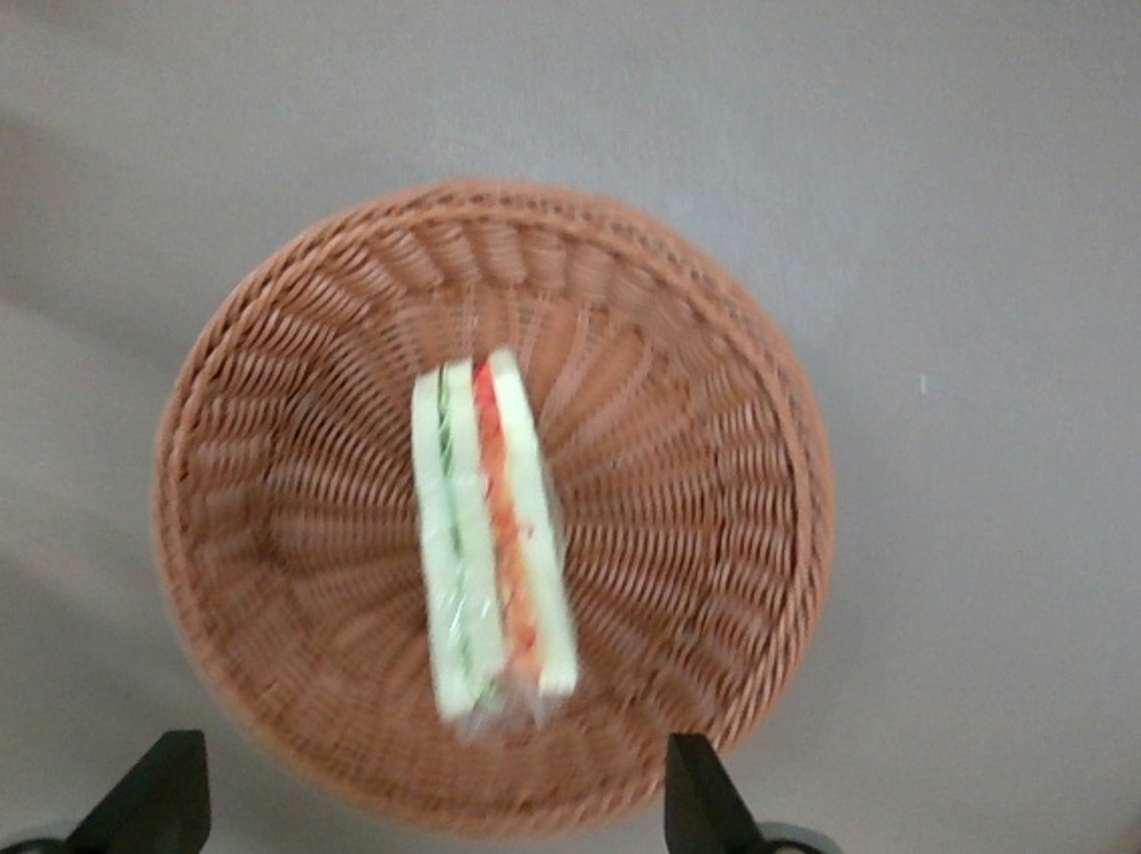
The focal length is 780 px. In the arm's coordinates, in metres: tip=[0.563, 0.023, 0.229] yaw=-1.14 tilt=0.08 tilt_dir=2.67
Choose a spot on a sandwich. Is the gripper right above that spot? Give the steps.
Sandwich: at (492, 536)
Spot straight below the gripper: (488, 558)
Error right in the image ≈ 0.001 m
Error up in the image ≈ 0.007 m
Image right, in the arm's axes = (cos(yaw), sin(yaw)) = (cos(-1.14), sin(-1.14)) = (0.418, -0.909)
Image up, in the arm's axes = (-sin(yaw), cos(yaw)) = (0.909, 0.418)
Move = error right * image right + error up * image up = 0.001 * (0.418, -0.909) + 0.007 * (0.909, 0.418) = (0.007, 0.002) m
Goal = tip + move = (0.563, 0.023) + (0.007, 0.002) = (0.570, 0.025) m
Length of the move = sqrt(0.007^2 + 0.002^2) = 0.007 m
Lined up (within 0.02 m)? 0.007 < 0.02, so yes
